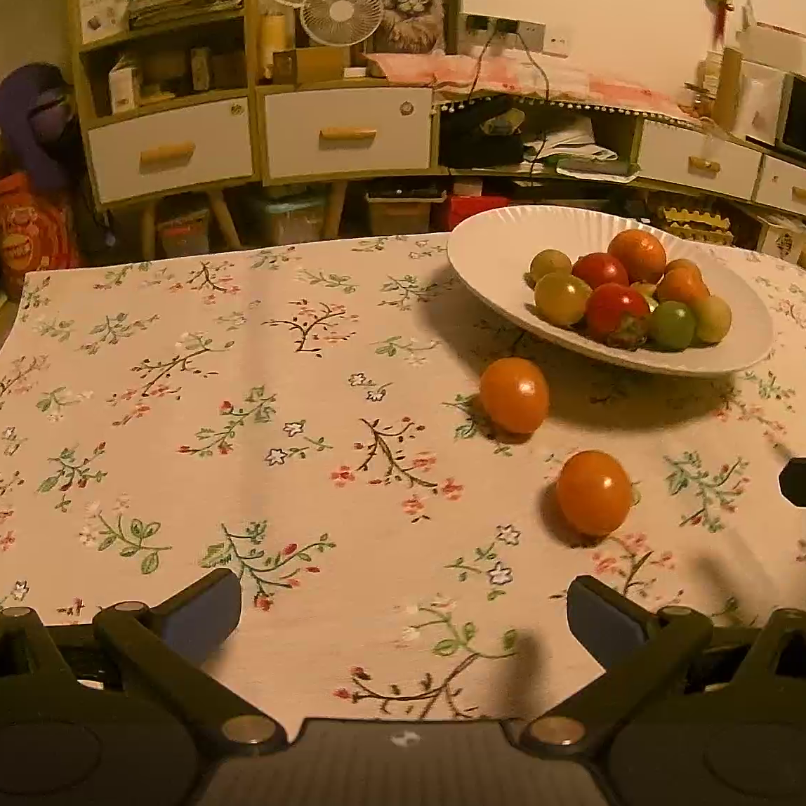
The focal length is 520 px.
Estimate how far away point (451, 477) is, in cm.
22.0
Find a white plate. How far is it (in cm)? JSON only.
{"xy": [491, 250], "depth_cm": 31.9}
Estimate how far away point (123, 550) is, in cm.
18.4
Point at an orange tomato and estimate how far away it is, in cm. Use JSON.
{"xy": [511, 387], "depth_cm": 22.8}
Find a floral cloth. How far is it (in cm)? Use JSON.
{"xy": [273, 415], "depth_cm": 23.9}
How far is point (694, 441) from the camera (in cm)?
23.4
